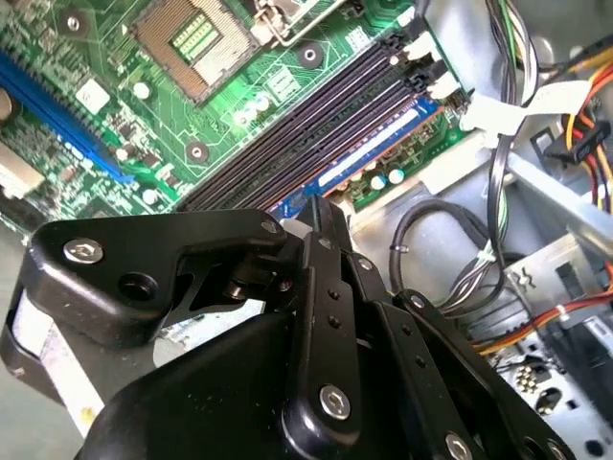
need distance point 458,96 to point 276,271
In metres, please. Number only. 0.131
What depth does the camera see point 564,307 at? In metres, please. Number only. 0.191
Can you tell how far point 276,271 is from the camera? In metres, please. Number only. 0.112
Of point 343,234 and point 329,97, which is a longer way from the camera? point 329,97
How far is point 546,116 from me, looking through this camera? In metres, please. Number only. 0.195
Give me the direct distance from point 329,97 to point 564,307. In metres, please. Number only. 0.159
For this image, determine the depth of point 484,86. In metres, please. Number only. 0.191
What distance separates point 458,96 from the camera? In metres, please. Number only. 0.181
